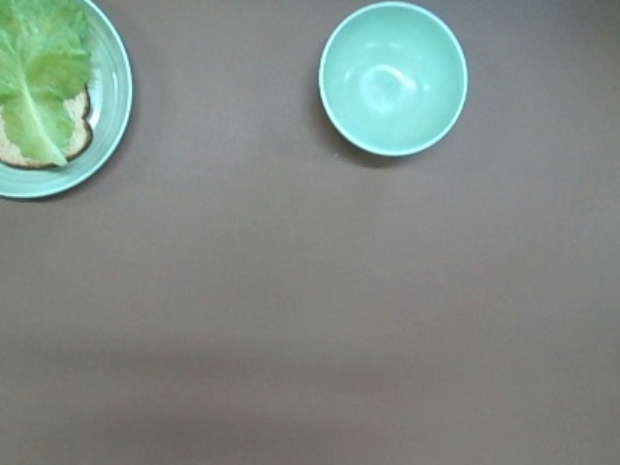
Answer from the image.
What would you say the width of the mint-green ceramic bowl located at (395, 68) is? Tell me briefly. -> The width of the mint-green ceramic bowl located at (395, 68) is 13.3 centimetres.
